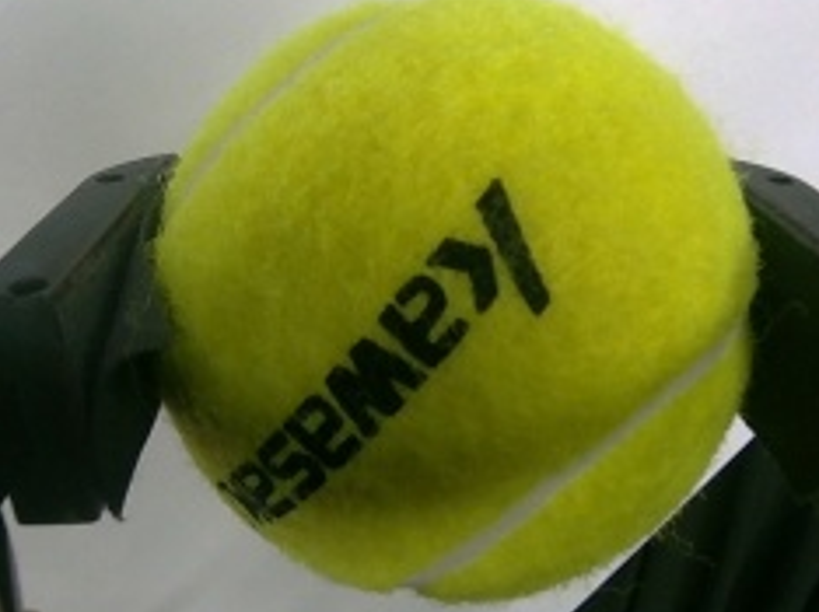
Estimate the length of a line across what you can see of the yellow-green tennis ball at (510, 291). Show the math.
Real span ~ 5.6 cm
Edges: (173, 317), (753, 274)
Span in pixels = sqrt((753 - 173)**2 + (317 - 274)**2) = 582 px
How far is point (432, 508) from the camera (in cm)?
6.9
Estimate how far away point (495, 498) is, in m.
0.068
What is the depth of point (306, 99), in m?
0.065
